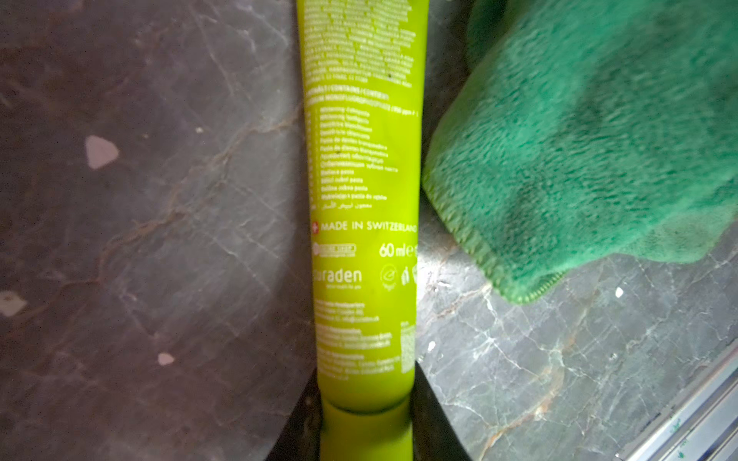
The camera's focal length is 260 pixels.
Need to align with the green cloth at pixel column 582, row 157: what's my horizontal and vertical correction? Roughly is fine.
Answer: Right by 3 in / up by 3 in
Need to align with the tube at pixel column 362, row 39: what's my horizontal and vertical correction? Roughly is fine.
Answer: Left by 0 in / up by 4 in
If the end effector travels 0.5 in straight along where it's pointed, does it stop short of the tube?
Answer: Yes
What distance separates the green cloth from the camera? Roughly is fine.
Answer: 3 in
